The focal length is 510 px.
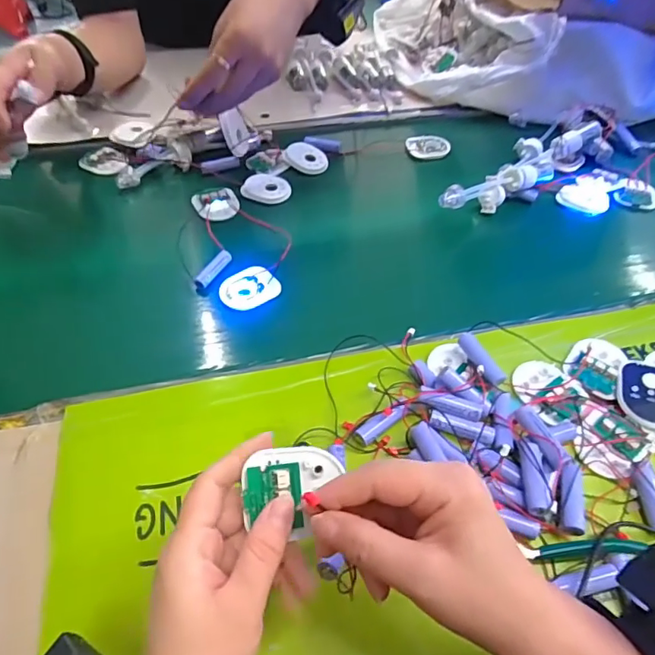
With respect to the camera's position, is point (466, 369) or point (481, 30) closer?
point (466, 369)

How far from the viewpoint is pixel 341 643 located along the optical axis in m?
0.310

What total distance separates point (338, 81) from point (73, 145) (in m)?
0.409

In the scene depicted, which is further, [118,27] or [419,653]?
[118,27]

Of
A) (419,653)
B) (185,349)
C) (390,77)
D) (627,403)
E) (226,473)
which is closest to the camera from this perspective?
(226,473)

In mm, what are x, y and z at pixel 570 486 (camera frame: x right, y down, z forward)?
(171, 112, 357)

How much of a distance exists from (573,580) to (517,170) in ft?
1.446

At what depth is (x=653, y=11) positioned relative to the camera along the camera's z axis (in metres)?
0.705

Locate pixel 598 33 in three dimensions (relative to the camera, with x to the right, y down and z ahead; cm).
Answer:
(39.9, -43.3, 74.9)

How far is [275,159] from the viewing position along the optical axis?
2.174 ft

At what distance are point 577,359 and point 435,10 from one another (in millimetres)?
737

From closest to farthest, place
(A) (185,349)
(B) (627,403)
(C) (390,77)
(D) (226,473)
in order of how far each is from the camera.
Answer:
(D) (226,473), (B) (627,403), (A) (185,349), (C) (390,77)

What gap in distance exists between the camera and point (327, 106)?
77.2cm

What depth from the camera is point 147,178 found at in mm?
649

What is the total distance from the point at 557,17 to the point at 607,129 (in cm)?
16.7

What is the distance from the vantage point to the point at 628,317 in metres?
0.479

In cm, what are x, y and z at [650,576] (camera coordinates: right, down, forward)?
(14.4, 11.1, 22.7)

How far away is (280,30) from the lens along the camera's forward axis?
1.658 ft

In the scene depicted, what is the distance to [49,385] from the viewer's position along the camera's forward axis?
1.975 ft

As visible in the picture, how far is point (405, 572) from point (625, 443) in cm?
25.2

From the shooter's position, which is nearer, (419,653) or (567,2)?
(419,653)

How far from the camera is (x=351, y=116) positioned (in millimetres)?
758

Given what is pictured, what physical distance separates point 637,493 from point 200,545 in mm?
306
